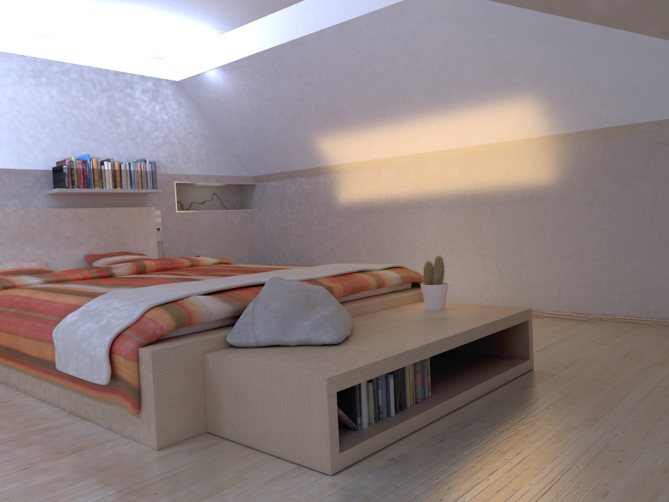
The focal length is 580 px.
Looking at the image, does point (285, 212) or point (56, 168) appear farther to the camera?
point (285, 212)

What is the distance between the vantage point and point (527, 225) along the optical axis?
169 inches

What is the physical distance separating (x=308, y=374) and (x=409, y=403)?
584mm

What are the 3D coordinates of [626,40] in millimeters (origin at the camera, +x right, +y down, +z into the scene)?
(1682, -1212, 3334)

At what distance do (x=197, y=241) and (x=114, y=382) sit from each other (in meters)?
3.69

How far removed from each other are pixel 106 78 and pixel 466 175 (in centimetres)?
321

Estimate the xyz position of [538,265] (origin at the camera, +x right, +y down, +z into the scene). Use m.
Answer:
(1.50, 0.10, 4.26)

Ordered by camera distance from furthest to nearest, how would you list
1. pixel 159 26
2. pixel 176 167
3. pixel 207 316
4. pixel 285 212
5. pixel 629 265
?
pixel 285 212 → pixel 176 167 → pixel 159 26 → pixel 629 265 → pixel 207 316

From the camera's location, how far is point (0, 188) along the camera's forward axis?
14.6 ft

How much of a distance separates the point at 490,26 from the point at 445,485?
9.71ft

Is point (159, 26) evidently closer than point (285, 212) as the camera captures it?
Yes

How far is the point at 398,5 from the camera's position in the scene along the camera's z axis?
3.85 metres

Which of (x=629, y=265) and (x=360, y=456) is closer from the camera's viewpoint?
(x=360, y=456)

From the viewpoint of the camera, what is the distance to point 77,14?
423cm

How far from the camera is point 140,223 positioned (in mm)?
5192

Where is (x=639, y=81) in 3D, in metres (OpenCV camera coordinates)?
(1.83, -1.02, 3.48)

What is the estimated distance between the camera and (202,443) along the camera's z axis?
6.90 ft

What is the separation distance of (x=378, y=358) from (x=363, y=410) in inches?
7.6

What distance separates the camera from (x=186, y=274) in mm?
3754

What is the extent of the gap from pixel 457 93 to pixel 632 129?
1178 mm

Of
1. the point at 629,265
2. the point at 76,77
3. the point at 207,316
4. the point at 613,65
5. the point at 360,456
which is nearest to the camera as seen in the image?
the point at 360,456

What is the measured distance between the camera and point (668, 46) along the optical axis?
128 inches

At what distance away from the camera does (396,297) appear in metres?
3.12
